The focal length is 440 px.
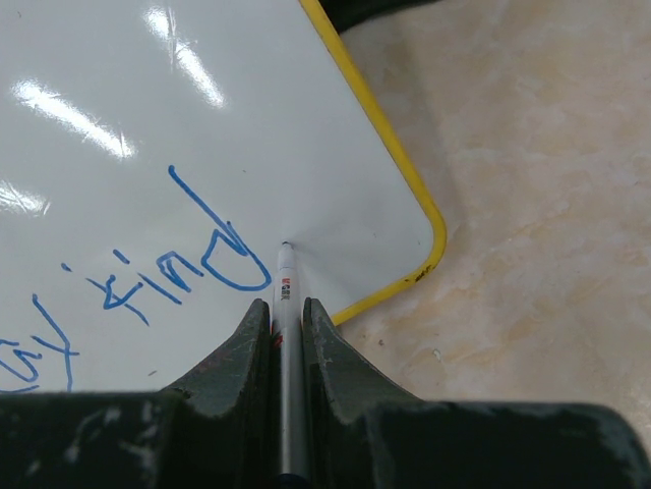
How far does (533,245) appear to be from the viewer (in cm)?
23.3

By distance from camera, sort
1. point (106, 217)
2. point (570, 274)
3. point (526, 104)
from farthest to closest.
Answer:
1. point (526, 104)
2. point (570, 274)
3. point (106, 217)

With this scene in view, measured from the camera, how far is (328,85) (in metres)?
0.17

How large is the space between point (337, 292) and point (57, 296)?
0.460 ft

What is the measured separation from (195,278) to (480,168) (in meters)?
0.17

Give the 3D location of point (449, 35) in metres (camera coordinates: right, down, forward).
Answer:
(0.082, -0.140, 0.297)

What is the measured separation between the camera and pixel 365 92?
173 millimetres

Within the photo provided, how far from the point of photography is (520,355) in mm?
218

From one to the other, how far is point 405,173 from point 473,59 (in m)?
0.14

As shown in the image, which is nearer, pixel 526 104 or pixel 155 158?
pixel 155 158

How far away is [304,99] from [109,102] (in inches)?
3.06

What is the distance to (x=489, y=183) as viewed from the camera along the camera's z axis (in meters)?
0.25

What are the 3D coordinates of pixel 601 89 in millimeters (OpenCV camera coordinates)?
(151, -85, 247)

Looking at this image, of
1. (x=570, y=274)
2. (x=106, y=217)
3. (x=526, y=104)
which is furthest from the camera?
(x=526, y=104)

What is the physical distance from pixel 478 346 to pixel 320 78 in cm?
15.1

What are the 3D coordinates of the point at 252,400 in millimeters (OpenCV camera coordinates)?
(-13, 29, 80)

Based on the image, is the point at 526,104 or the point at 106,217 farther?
the point at 526,104

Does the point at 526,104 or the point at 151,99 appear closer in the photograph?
the point at 151,99

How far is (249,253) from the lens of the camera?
20.5 centimetres

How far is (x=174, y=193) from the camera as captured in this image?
7.47 inches

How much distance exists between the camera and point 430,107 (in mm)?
284

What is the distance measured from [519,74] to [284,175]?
0.563 ft

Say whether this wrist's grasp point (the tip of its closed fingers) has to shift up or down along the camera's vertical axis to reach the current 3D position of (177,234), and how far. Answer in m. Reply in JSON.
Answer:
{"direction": "up", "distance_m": 0.026}

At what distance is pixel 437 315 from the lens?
239 millimetres

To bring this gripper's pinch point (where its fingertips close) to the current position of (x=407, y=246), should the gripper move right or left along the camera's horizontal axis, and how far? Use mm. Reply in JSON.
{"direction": "right", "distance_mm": 49}

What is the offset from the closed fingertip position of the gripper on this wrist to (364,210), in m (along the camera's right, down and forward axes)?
(0.028, -0.036, 0.048)

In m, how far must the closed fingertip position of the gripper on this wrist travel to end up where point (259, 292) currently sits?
0.07
